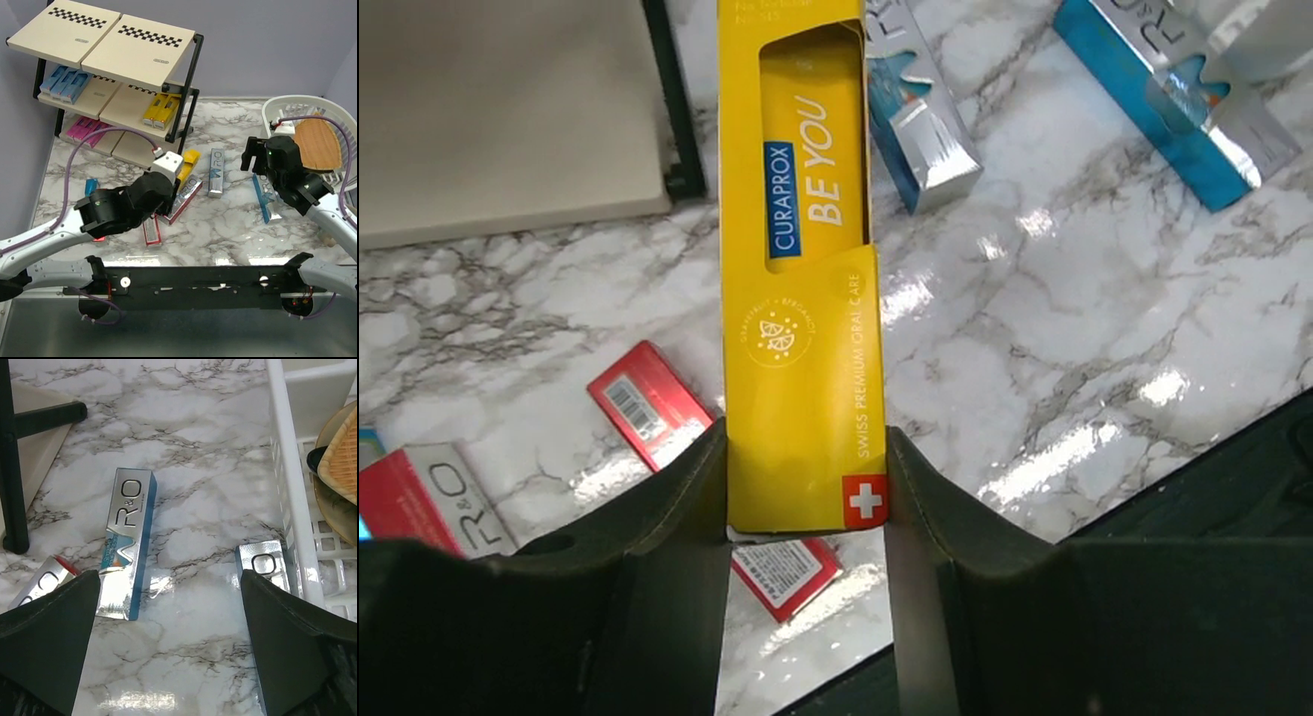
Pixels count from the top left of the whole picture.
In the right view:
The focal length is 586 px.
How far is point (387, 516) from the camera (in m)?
0.335
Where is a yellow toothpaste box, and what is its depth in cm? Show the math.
Location: (799, 269)
Edges: (721, 271), (876, 269)
Size in pixels = √((876 − 721)² + (271 − 269)²) = 155 px
Actual size ≈ 3.7 cm
Distance = focal length × actual size ÷ size in pixels = 586 × 3.7 ÷ 155 = 14.0 cm
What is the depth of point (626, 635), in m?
0.064
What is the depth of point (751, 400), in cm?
13.6
